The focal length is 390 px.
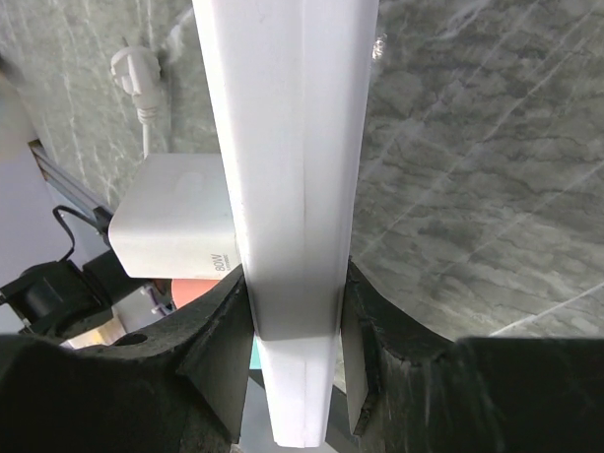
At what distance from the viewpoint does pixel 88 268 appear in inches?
18.33

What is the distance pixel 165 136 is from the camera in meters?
0.319

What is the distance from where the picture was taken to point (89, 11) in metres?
0.297

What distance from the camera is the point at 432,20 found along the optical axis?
0.460 feet

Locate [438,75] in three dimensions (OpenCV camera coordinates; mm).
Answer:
(54, -59, 149)

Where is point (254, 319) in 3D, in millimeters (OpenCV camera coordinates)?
(-16, 31, 131)

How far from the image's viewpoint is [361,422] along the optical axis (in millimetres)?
83

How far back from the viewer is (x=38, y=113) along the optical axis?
518 mm

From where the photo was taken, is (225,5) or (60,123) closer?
(225,5)

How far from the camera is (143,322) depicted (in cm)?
73.9

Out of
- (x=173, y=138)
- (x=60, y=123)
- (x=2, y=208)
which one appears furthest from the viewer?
(x=2, y=208)

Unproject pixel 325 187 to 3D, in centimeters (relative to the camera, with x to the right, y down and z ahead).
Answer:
(0.6, -0.9, 9.0)

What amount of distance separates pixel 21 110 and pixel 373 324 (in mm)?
698

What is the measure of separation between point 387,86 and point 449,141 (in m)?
0.036

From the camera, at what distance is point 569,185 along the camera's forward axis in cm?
13.8

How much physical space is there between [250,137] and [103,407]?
0.180ft

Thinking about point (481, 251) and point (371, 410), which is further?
point (481, 251)

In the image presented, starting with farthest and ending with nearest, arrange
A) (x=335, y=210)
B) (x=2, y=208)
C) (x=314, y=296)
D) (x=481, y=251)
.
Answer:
(x=2, y=208), (x=481, y=251), (x=314, y=296), (x=335, y=210)

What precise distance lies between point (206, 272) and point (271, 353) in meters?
0.040

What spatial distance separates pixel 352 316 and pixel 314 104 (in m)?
0.054

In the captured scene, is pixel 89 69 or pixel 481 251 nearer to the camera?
pixel 481 251

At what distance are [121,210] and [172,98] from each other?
0.531ft

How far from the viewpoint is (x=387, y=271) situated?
0.745ft
